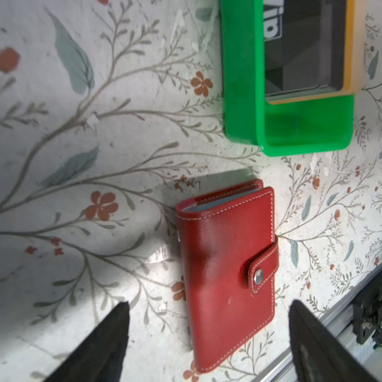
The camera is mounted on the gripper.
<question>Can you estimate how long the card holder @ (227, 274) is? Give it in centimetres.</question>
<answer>10.7 centimetres</answer>
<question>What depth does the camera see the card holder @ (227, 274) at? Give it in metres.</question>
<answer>0.136 metres</answer>
